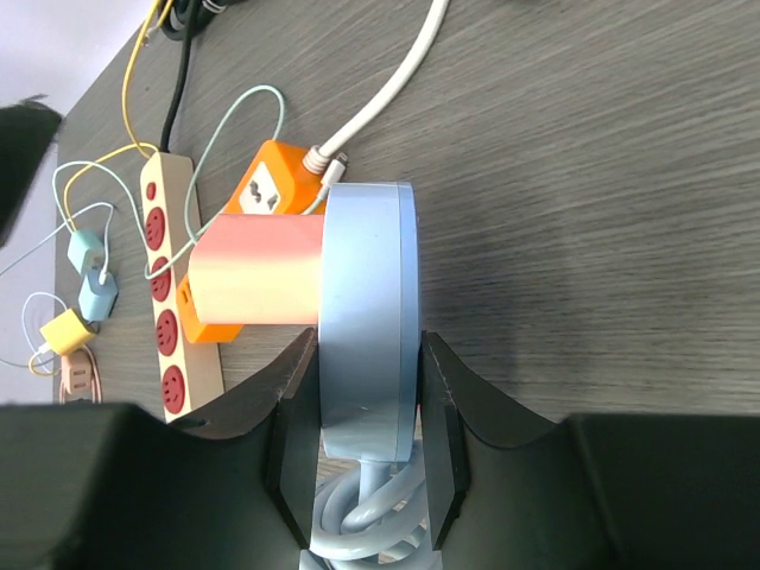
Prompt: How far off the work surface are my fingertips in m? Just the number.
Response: 0.074

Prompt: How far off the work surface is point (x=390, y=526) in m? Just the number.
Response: 0.073

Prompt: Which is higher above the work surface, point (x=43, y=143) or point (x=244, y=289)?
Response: point (x=43, y=143)

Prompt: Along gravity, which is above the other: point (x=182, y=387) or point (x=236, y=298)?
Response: point (x=236, y=298)

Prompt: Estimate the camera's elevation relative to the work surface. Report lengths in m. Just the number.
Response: 0.183

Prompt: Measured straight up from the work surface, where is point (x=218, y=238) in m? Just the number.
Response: 0.109

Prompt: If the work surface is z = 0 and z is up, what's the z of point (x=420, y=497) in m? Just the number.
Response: 0.063

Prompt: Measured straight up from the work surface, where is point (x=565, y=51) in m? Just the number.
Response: 0.000

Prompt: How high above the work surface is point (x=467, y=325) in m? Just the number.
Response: 0.000

